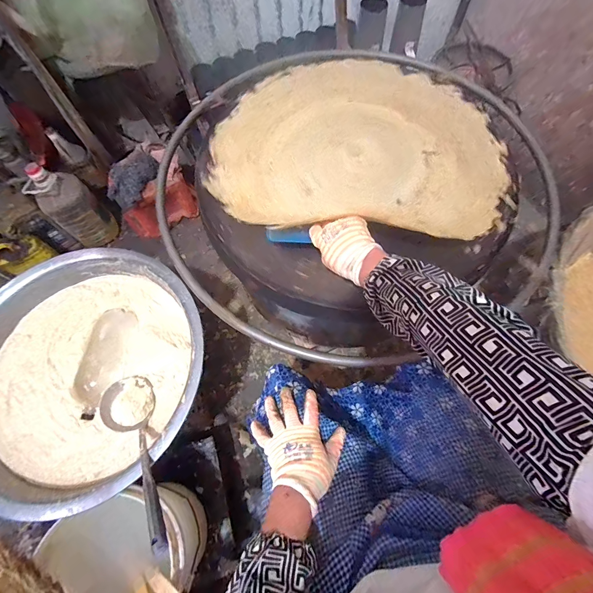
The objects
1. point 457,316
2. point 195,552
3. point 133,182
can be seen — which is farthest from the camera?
point 133,182

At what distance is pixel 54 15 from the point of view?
833 millimetres

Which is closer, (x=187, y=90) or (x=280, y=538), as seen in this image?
(x=280, y=538)

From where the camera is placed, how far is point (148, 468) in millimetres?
554

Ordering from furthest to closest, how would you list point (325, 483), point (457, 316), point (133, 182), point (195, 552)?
point (133, 182)
point (195, 552)
point (325, 483)
point (457, 316)

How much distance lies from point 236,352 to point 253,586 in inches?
28.93

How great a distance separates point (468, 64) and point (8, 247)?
1.648m

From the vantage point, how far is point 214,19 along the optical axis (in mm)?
1267

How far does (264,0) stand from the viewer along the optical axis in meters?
1.294

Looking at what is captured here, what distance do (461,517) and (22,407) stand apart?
2.826 feet

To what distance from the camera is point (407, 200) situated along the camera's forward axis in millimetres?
614

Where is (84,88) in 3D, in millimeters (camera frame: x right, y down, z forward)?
(-748, -733, 1119)

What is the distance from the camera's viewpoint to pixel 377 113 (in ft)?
2.318

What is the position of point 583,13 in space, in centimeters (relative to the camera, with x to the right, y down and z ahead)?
(80.9, -79.8, 89.4)

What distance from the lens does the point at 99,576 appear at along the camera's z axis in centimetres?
56.6

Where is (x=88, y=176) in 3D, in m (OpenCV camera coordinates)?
(-0.720, -0.418, 1.100)

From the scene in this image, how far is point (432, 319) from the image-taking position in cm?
34.6

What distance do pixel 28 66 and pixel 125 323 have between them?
2.402ft

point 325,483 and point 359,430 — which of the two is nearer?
point 325,483

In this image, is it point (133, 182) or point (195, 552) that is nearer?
point (195, 552)

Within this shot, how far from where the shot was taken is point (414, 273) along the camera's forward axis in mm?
396

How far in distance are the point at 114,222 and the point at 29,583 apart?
1068 mm

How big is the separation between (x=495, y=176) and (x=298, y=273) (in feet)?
1.456
